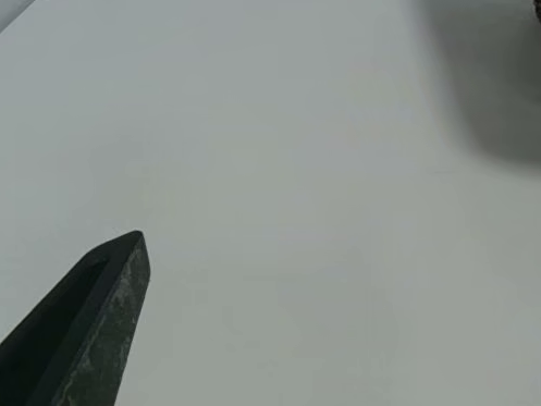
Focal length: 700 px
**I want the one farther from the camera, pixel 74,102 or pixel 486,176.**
pixel 74,102

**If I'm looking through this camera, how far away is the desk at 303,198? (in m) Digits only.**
0.32

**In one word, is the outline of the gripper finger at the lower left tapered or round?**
Tapered

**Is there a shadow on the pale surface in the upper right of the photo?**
Yes, there is a shadow.

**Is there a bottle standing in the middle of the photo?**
No, the middle is empty.

